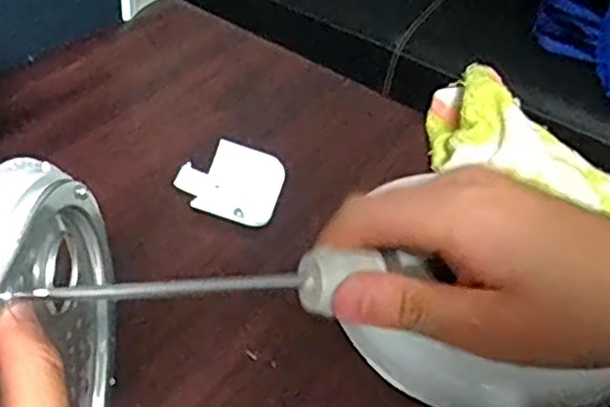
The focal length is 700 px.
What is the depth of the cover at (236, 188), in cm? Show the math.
Edges: (181, 166), (279, 199)
Real span ≈ 8.1 cm
Apparent span = √((279 - 181)² + (199 - 166)²) = 103 px
Depth = focal length · real span / apparent span = 700 · 8.1 / 103 = 55.0 cm
